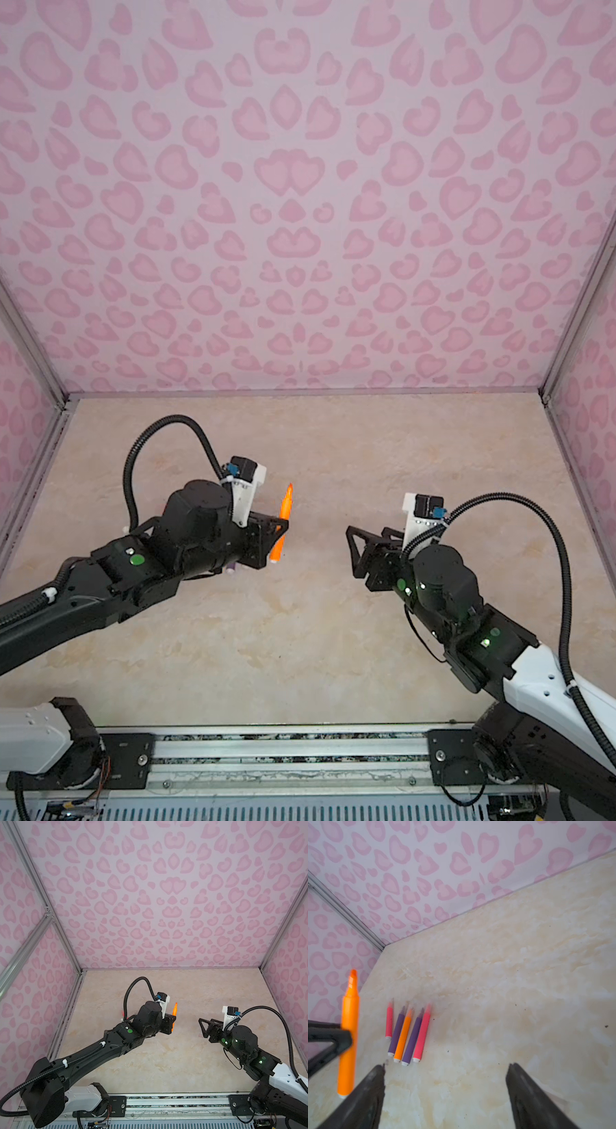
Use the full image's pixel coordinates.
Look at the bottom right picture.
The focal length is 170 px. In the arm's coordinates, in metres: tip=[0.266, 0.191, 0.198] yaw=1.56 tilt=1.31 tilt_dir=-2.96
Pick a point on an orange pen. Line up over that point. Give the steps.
Orange pen: pixel (348, 1013)
Where the gripper would land: (533, 1119)
Error right in the picture: about -0.101 m
Error up in the picture: about 0.065 m
Picture right, in the arm's axes = (cos(yaw), sin(yaw)) = (cos(1.56), sin(1.56)) = (0.011, 1.000)
Picture up, in the arm's axes = (-sin(yaw), cos(yaw)) = (-1.000, 0.011)
Move = error right * picture right + error up * picture up = -0.101 * (0.011, 1.000) + 0.065 * (-1.000, 0.011) = (-0.066, -0.100) m
Goal = tip + move = (0.266, 0.191) + (-0.066, -0.100) = (0.200, 0.091) m
Length of the move = sqrt((-0.066)^2 + (-0.100)^2) = 0.120 m
Lined up already (within 0.02 m)? 0.120 >= 0.02, so no
